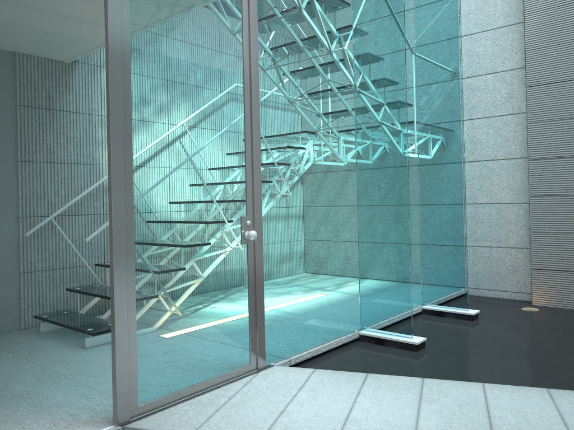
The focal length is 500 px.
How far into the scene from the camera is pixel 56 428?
77.4 inches

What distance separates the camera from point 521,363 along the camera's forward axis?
2766 mm

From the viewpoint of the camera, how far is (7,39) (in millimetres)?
3311

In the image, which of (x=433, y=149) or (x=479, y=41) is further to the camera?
(x=479, y=41)

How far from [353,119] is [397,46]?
534 millimetres

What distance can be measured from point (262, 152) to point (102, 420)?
1.44 m

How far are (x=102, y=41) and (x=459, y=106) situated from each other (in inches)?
105

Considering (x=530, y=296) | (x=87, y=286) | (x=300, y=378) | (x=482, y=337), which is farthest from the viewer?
(x=530, y=296)

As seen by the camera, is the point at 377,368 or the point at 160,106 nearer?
the point at 160,106

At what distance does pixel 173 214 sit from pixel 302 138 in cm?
102

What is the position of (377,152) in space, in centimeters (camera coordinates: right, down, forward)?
(59, -30, 324)

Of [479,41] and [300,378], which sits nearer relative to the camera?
[300,378]

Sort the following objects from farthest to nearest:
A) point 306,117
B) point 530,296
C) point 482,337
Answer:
point 530,296
point 482,337
point 306,117

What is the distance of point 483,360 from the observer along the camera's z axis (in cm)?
284

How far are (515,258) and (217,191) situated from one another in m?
3.23

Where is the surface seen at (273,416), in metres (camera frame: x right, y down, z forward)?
(-0.06, 0.89, 2.02)

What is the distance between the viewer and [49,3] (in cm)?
275

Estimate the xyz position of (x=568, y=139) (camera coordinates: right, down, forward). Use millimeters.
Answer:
(2288, -477, 4036)

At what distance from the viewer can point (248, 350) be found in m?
2.54

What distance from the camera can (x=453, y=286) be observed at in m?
3.89

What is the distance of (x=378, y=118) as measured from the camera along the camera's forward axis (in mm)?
3236

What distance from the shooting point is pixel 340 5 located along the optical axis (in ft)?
10.7

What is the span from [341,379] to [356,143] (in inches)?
61.9
